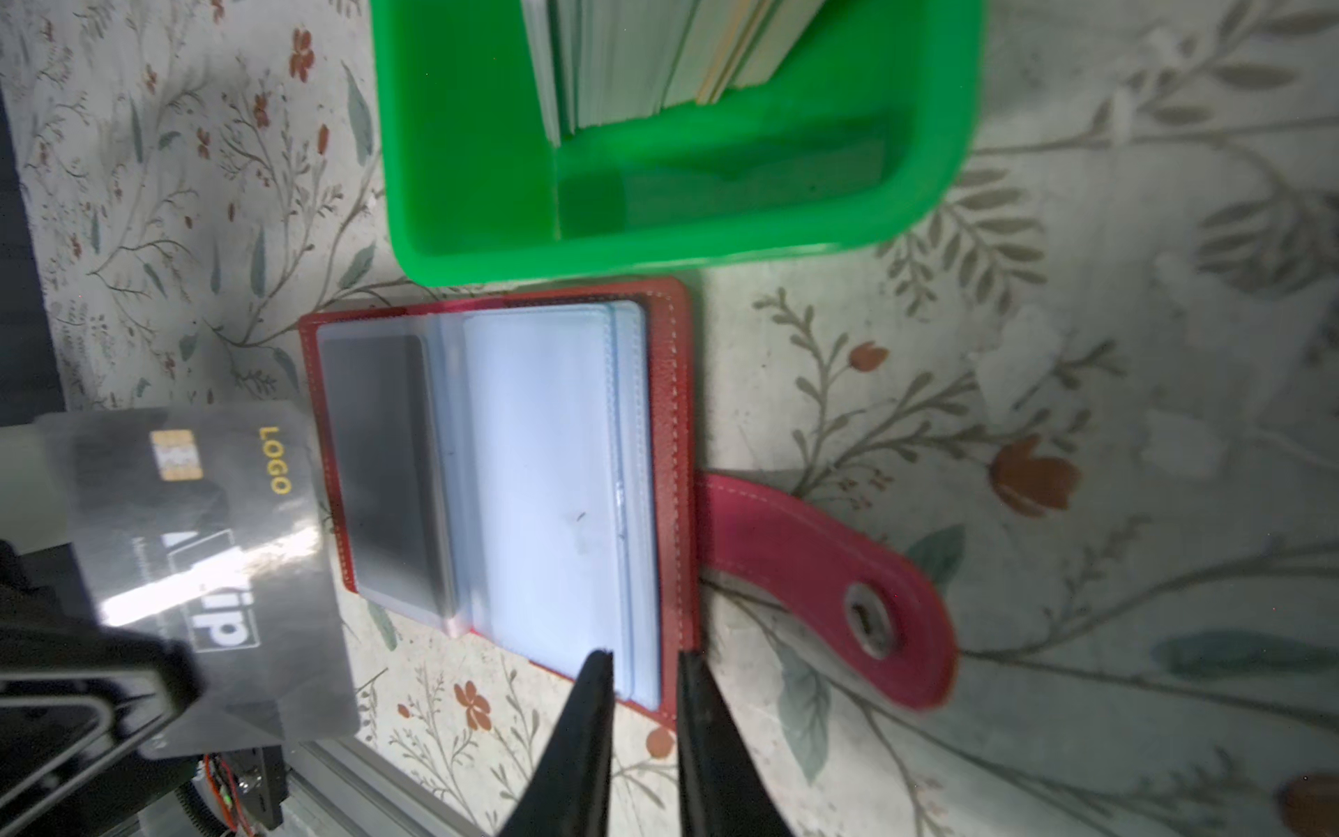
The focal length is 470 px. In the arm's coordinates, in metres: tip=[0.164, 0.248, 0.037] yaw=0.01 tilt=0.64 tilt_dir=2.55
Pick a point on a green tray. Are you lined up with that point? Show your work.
Green tray: pixel (820, 158)
Where the gripper would land if lowered vertically: (685, 626)
Error right in the picture ≈ 0.026 m
Error up in the picture ≈ 0.095 m
Picture right, in the arm's axes = (cos(yaw), sin(yaw)) = (cos(0.01), sin(0.01)) = (1.000, 0.010)
Picture up, in the arm's axes = (-sin(yaw), cos(yaw)) = (-0.010, 1.000)
Move = error right · picture right + error up · picture up = 0.026 · (1.000, 0.010) + 0.095 · (-0.010, 1.000) = (0.025, 0.095) m
Target = tip + move = (0.164, 0.248) + (0.025, 0.095) = (0.189, 0.343) m
Distance to move = √(0.025² + 0.095²) = 0.098 m
Lined up (within 0.02 m)? 0.098 ≥ 0.02, so no
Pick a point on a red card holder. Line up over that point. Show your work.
Red card holder: pixel (662, 298)
Where the gripper would land if lowered vertically: (685, 626)
Error right in the picture ≈ -0.005 m
Error up in the picture ≈ 0.071 m
Picture right, in the arm's axes = (cos(yaw), sin(yaw)) = (cos(0.01), sin(0.01)) = (1.000, 0.010)
Picture up, in the arm's axes = (-sin(yaw), cos(yaw)) = (-0.010, 1.000)
Move = error right · picture right + error up · picture up = -0.005 · (1.000, 0.010) + 0.071 · (-0.010, 1.000) = (-0.006, 0.071) m
Target = tip + move = (0.164, 0.248) + (-0.006, 0.071) = (0.158, 0.319) m
Distance to move = √((-0.006)² + 0.071²) = 0.071 m
Already lined up (within 0.02 m)? 0.071 ≥ 0.02, so no
